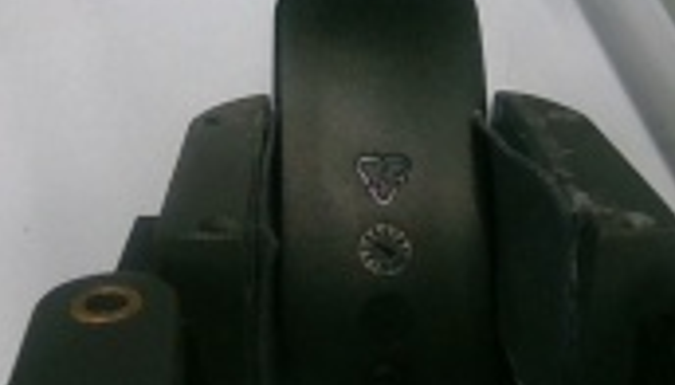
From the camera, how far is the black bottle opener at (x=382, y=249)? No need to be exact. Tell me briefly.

The distance between the lens and the black bottle opener at (x=382, y=249) is 0.09 metres.

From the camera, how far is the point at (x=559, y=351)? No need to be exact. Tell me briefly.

The distance between the lens and the point at (x=559, y=351) is 0.07 metres.

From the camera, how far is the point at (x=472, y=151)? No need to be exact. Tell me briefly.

The distance between the lens and the point at (x=472, y=151) is 0.09 metres.

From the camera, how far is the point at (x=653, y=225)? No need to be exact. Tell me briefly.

The distance between the lens and the point at (x=653, y=225) is 0.07 metres.

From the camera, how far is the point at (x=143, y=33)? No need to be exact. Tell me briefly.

The distance between the lens and the point at (x=143, y=33) is 0.18 metres.

